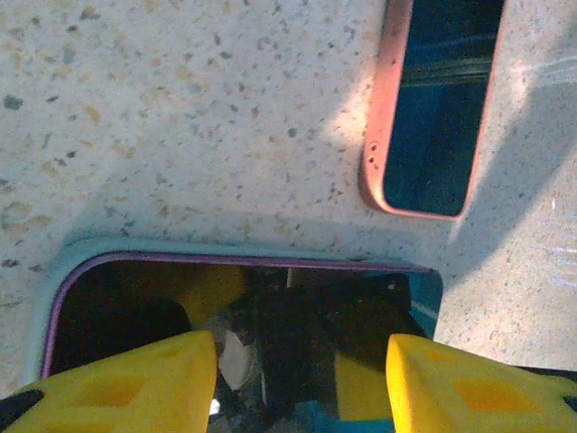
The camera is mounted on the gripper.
Does the screen located at [275, 302] sit beyond the 20 cm mark from the camera? Answer yes or no.
Answer:
no
Along the viewing direction, how far away is point [528, 123]?
Answer:
about 24.9 cm
Straight-line distance, point [77, 279] to the screen located at [275, 302]?
Answer:
about 5.0 cm
Point [288, 396]: less than 5 cm from camera? Answer yes or no.
Answer:
no
What's the distance between point [288, 396] and point [49, 78]?
Answer:
about 10.0 cm
What's the range from the camera to point [49, 78]?
Answer:
about 8.3 cm
